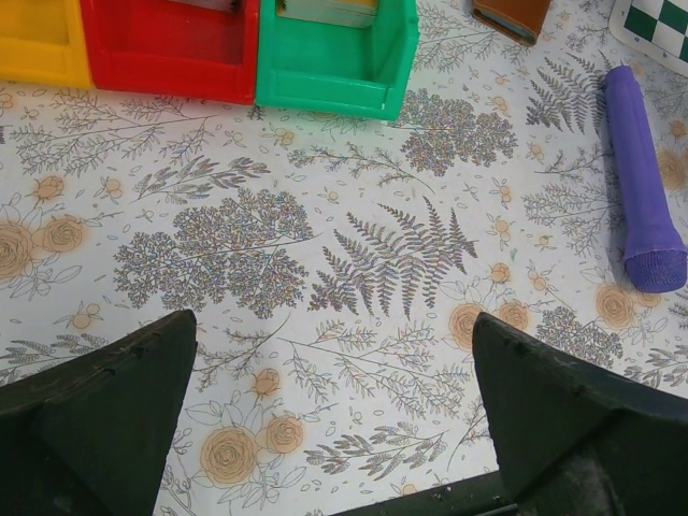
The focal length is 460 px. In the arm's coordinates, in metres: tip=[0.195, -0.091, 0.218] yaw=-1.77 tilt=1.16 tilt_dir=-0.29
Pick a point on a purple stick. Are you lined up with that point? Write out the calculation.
Purple stick: pixel (656, 249)
Where the gripper would land if lowered vertically: (278, 363)
Offset right in the image ≈ 0.315 m
Offset up in the image ≈ 0.095 m
Image right, in the arm's axes = (cos(yaw), sin(yaw)) = (cos(-1.77), sin(-1.77)) = (-0.198, -0.980)
Image up, in the arm's axes = (-sin(yaw), cos(yaw)) = (0.980, -0.198)
Move = offset right * image right + offset up * image up = 0.315 * (-0.198, -0.980) + 0.095 * (0.980, -0.198) = (0.031, -0.328) m
Goal = tip + move = (0.195, -0.091) + (0.031, -0.328) = (0.226, -0.419) m
Distance to move = sqrt(0.031^2 + (-0.328)^2) = 0.329 m
Lined up (within 0.02 m)? 0.329 >= 0.02, so no
